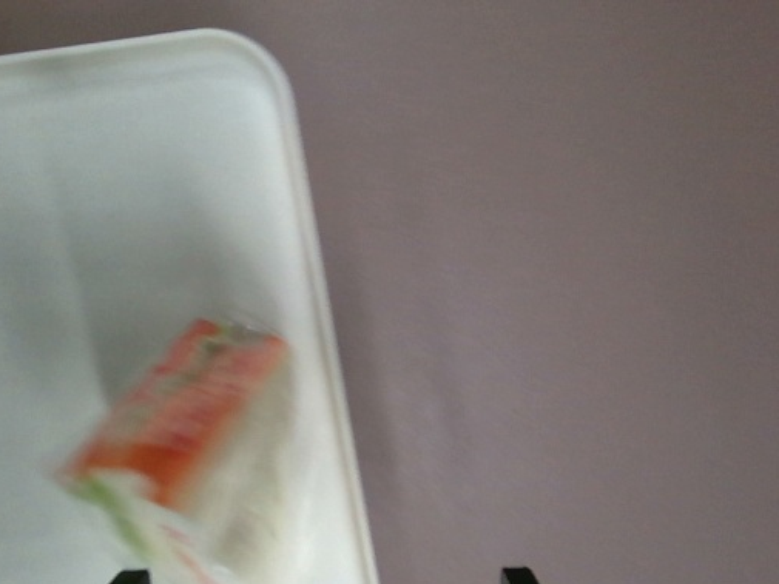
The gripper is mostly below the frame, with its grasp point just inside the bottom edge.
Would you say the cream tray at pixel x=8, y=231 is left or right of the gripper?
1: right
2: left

2

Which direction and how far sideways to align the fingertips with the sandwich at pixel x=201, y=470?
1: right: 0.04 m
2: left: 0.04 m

2

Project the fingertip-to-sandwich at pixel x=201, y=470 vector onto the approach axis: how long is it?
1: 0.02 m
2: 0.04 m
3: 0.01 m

2

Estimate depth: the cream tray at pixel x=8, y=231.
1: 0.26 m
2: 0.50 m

1

